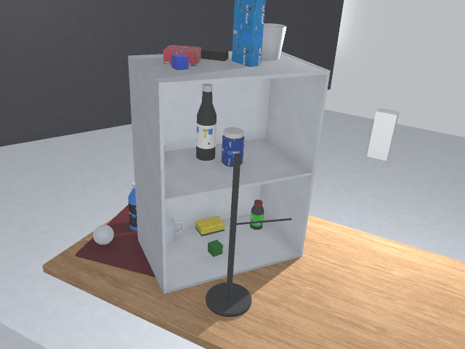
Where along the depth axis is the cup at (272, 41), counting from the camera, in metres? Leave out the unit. 1.2
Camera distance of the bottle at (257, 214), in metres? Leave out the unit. 1.6
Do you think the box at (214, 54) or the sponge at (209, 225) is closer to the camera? box
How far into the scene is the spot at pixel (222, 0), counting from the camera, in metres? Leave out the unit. 5.1
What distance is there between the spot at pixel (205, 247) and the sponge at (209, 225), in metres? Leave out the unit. 0.1
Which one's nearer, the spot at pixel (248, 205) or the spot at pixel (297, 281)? spot at pixel (297, 281)
